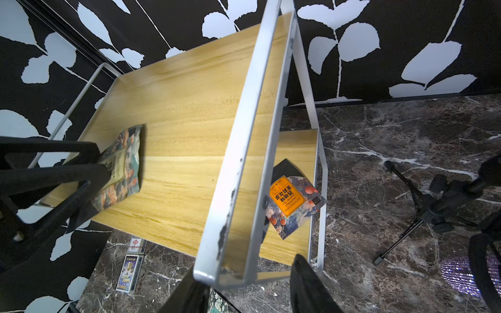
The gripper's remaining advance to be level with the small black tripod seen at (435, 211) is 0.135 meters.
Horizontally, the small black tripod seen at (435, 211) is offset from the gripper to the right.
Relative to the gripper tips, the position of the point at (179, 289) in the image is lower.
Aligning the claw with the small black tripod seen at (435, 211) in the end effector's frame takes 0.269 meters right and 0.085 meters down.
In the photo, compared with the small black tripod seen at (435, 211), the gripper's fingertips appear lower.
